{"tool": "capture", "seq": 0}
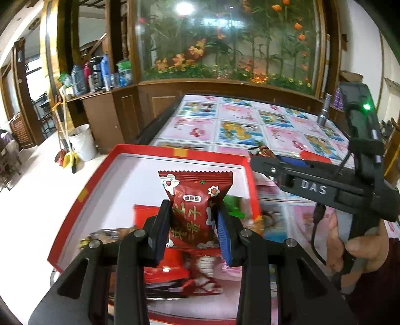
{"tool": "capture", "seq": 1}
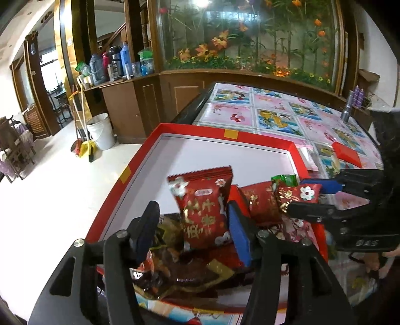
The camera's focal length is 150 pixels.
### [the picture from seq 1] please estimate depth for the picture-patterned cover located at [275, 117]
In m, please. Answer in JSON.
{"estimate_m": 0.379}

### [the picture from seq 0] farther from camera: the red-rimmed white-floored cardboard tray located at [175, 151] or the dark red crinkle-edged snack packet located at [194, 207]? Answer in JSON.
{"estimate": "red-rimmed white-floored cardboard tray"}

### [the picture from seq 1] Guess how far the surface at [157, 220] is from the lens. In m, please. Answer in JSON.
{"estimate_m": 0.104}

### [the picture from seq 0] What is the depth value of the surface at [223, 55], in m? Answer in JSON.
{"estimate_m": 1.063}

